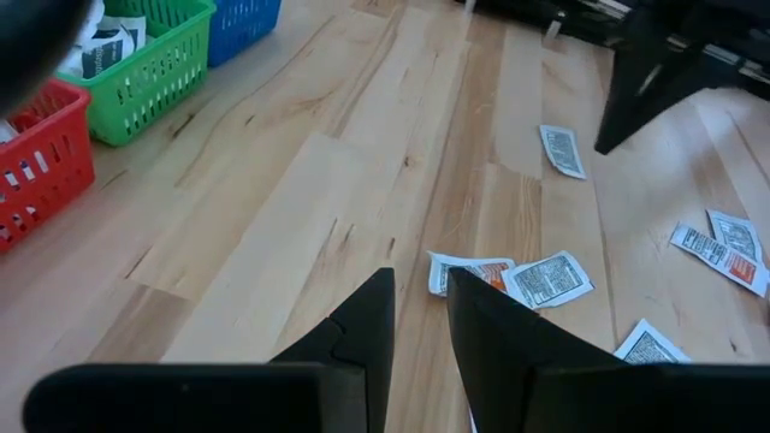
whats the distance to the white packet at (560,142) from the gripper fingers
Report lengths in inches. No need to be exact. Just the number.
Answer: 11
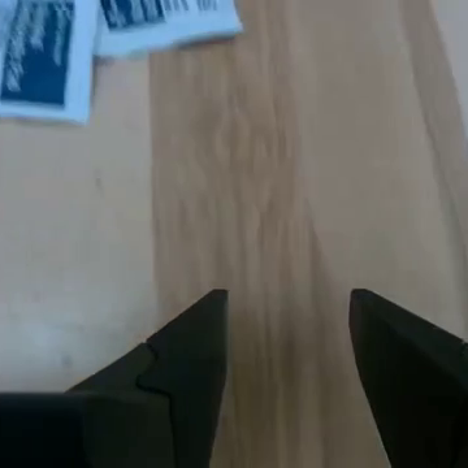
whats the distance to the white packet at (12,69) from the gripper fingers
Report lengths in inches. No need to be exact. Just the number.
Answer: 4
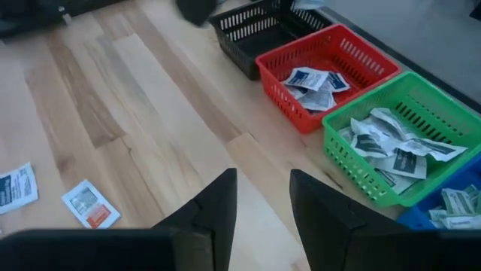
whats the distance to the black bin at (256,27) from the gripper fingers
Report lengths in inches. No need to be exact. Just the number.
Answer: 14
